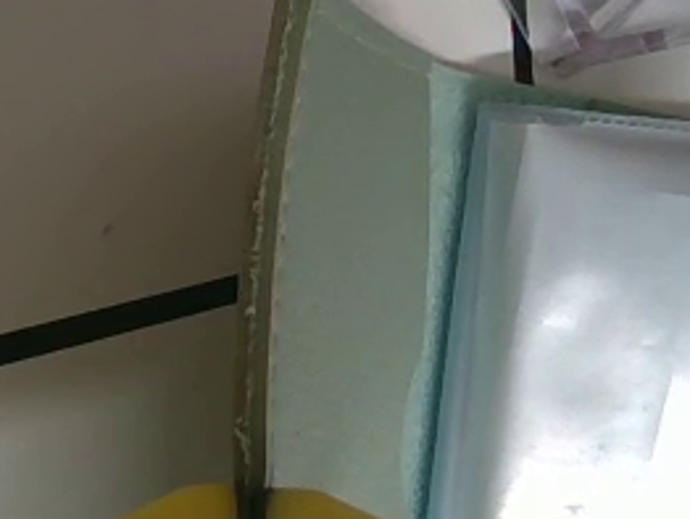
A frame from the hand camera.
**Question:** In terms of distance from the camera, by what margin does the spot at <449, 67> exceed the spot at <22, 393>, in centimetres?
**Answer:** The distance from the camera to the spot at <449, 67> exceeds that to the spot at <22, 393> by 3.0 centimetres.

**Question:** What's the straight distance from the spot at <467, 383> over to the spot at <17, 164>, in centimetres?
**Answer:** The spot at <467, 383> and the spot at <17, 164> are 7.1 centimetres apart.

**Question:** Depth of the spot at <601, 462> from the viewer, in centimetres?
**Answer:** The distance from the camera to the spot at <601, 462> comes out to 15.9 centimetres.

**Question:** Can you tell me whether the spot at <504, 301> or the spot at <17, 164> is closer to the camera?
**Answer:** Of the spot at <504, 301> and the spot at <17, 164>, the one in front from the camera's view is the spot at <17, 164>.

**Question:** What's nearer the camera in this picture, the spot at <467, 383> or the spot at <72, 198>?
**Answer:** For the spot at <467, 383> versus the spot at <72, 198>, closer to the camera is the spot at <72, 198>.

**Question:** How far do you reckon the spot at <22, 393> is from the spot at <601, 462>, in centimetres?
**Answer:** The actual distance between the spot at <22, 393> and the spot at <601, 462> is close to 8.3 centimetres.

